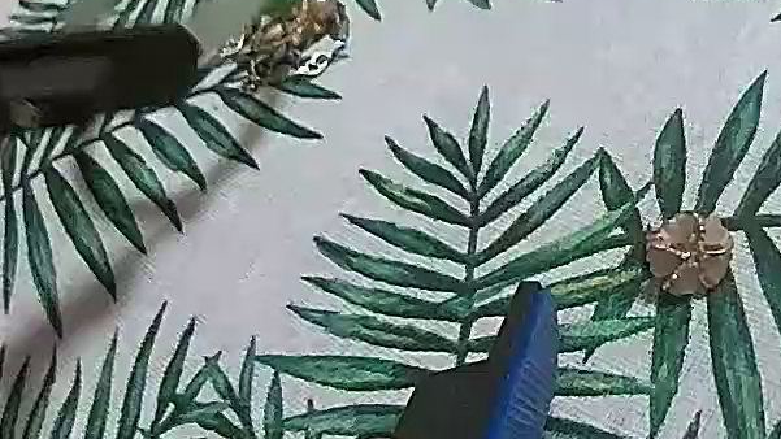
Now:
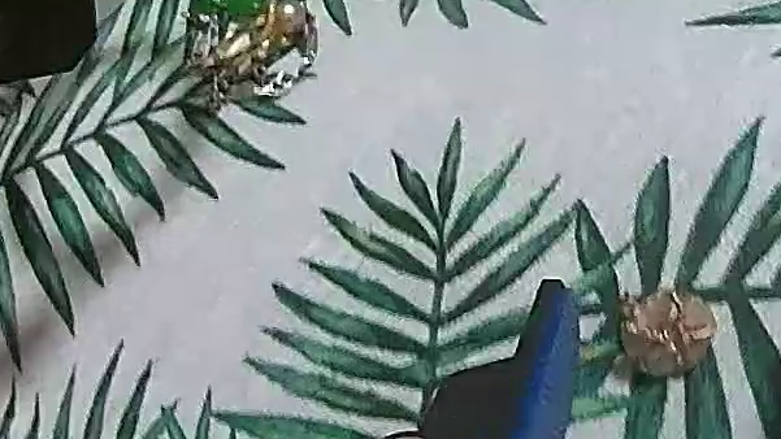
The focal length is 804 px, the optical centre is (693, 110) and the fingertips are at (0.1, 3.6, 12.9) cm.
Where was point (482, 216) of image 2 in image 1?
[512, 167]
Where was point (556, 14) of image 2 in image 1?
out of view
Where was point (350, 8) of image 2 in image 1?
out of view
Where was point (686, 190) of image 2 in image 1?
[699, 136]
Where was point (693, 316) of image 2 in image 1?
[713, 238]
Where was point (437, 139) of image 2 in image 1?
[466, 104]
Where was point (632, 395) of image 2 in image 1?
[658, 314]
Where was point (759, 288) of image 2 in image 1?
[771, 217]
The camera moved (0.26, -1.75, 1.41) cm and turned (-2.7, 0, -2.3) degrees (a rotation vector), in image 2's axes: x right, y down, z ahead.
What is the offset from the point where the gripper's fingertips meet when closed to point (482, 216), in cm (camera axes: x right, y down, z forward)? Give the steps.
Match in image 1: (512, 167)
Lens distortion: small
Corrected for the turn = (512, 167) rotated by (2.7, 0, 2.3) degrees = (511, 122)
Disparity in y = 122 - 216 = -94 px
Pixels from centre = 122 - 110 = 12 px
Depth = (focal length × move down - pixels from centre × move ahead) / disparity = (804 × (-1.75) - 12 × 1.41) / (-94) = (-1407 - 16.92) / (-94) = -1423.92 / (-94) = 15.1 cm
Right of the camera = (x - centre x) × depth / focal length = (482 - 693) × 15.1 / 804 = -4.0 cm
Down from the camera = (y - centre y) × depth / focal length = (216 - 110) × 15.1 / 804 = 2.0 cm
From the fingertips = (right, down, depth) - fingertips = (-4.0, 2.0, 15.1) - (0.1, 3.6, 12.9) = (-4.1, -1.6, 2.2) cm
Between the fingers? no
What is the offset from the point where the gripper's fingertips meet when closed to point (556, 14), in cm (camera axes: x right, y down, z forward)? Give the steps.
Match in image 1: out of view, so can't triangulate
Estimated depth ≈ 18.3 cm
Right of the camera = (x - centre x) × depth / focal length = (556 - 693) × 18.3 / 804 = -3.1 cm
Down from the camera = (y - centre y) × depth / focal length = (14 - 110) × 18.3 / 804 = -2.2 cm
From the fingertips = (right, down, depth) - fingertips = (-3.1, -2.2, 18.3) - (0.1, 3.6, 12.9) = (-3.2, -5.8, 5.4) cm
Between the fingers? no
